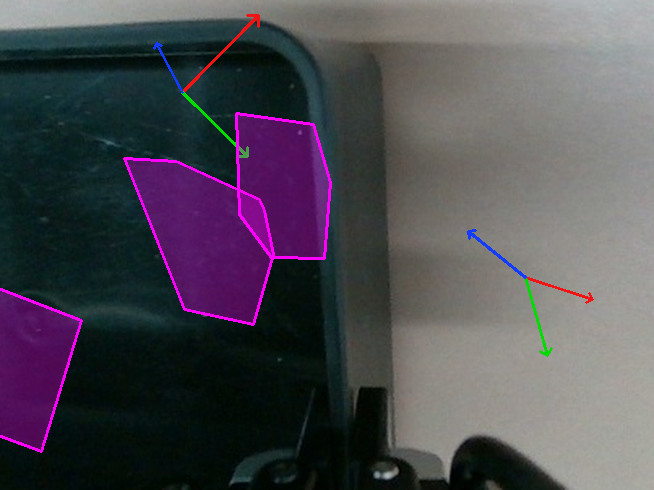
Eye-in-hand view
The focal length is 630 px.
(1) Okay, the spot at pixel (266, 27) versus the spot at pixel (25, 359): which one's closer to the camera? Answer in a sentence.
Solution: The spot at pixel (266, 27) is nearer the lens.
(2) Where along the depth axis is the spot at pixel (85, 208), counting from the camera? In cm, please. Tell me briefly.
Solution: Approximately 24.6 cm.
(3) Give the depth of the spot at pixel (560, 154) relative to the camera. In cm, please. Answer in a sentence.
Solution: The spot at pixel (560, 154) sits about 20.5 cm away.
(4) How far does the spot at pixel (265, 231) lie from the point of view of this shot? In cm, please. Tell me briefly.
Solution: Maybe 23.1 cm.
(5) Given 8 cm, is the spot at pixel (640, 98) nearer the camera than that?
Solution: No.
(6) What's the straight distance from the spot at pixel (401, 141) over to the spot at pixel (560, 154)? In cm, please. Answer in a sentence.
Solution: I'd say 5.5 cm.
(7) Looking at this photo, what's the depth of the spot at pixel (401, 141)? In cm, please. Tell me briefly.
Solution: Approximately 21.7 cm.
